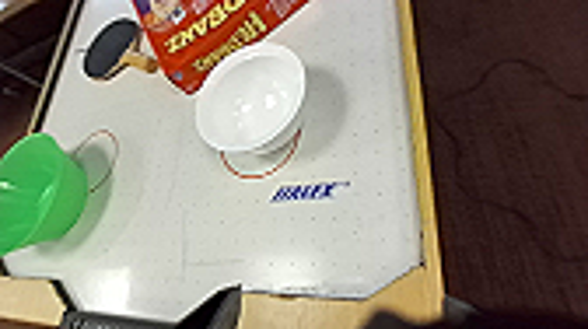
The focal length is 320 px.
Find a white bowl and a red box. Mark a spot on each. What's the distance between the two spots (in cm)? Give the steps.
White bowl: pixel (250, 99), depth ≈ 42.7 cm
Red box: pixel (218, 29), depth ≈ 46.5 cm
Offset in the image plane ≈ 12.3 cm
Depth offset = 46.5 - 42.7 = 3.8 cm
Straight-line distance = √(offset in the image plane² + depth offset²) = √(12.3² + 3.8²) = 12.9 cm
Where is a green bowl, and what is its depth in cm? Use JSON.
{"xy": [36, 197], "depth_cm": 59.0}
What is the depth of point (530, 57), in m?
1.01
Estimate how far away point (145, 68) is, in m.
0.59
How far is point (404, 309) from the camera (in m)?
0.29
